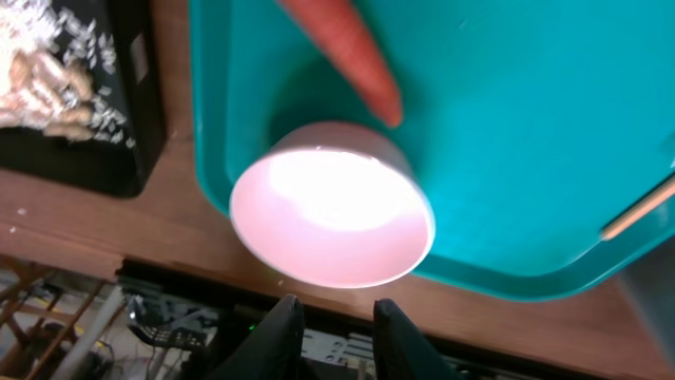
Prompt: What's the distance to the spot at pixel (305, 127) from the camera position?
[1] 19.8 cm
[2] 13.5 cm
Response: 1

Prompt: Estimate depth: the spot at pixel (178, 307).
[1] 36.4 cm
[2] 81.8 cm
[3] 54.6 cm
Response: 1

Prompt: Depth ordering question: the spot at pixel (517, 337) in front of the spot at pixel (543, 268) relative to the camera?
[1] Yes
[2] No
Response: 2

